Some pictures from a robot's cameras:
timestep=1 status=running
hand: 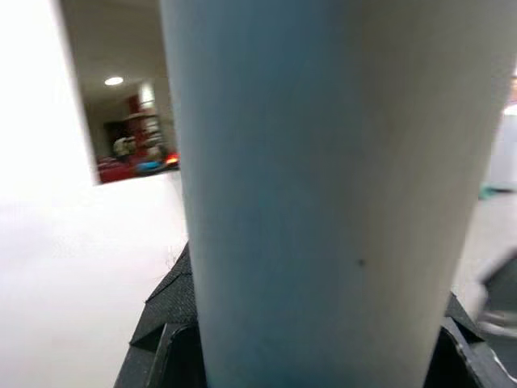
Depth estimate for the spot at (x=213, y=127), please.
6.1 centimeters

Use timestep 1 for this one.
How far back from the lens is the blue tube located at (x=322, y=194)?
5.6 centimeters

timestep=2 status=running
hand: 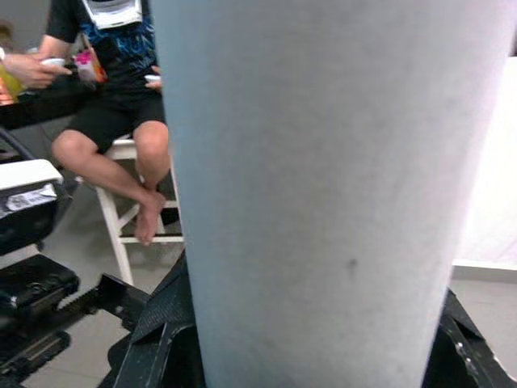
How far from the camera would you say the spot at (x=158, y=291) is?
7.4 centimeters

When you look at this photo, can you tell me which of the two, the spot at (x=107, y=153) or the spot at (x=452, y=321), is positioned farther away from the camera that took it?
the spot at (x=107, y=153)

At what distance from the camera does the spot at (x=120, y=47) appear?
111.2 centimeters

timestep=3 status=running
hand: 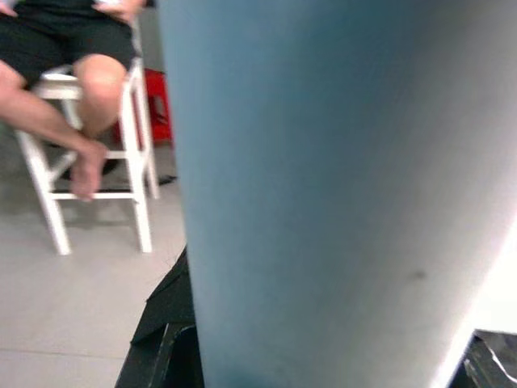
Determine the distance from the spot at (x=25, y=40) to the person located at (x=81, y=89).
19.3 centimeters

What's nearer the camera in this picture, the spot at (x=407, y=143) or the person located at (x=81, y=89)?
the spot at (x=407, y=143)

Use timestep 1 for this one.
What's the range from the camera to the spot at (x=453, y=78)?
5.4 centimeters

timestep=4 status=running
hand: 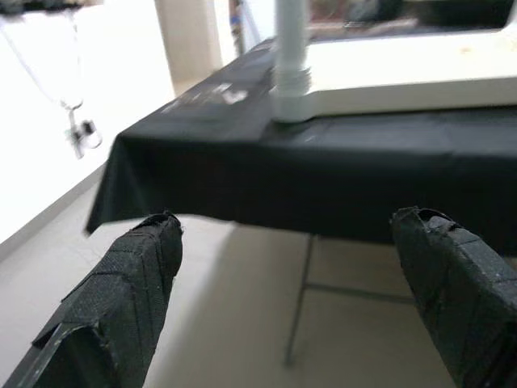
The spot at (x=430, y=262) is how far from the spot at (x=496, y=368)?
2.4 centimeters

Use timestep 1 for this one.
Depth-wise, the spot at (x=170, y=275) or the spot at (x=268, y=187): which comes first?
the spot at (x=268, y=187)

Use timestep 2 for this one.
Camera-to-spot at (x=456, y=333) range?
6.3 centimeters

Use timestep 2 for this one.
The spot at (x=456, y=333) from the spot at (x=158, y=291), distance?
6.2 centimeters

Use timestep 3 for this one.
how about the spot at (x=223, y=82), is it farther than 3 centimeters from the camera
yes

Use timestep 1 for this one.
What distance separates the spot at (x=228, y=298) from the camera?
6.3 centimeters

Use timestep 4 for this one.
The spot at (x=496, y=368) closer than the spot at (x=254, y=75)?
yes

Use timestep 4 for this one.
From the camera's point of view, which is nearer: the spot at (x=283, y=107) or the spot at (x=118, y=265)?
the spot at (x=118, y=265)

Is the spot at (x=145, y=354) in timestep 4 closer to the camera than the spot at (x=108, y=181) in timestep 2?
yes

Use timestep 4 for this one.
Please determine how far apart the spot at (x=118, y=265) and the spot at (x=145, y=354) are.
2.2 centimeters

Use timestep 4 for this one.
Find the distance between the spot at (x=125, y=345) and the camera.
6.6 centimeters

